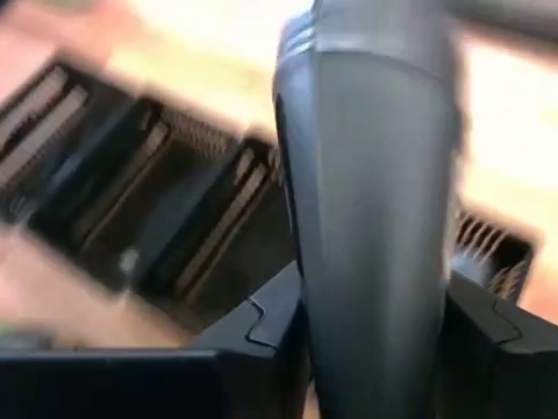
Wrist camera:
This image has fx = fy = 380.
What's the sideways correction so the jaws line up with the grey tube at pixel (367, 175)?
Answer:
That's 5 mm left.
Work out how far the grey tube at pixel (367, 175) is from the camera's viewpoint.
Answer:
It's about 58 mm away.
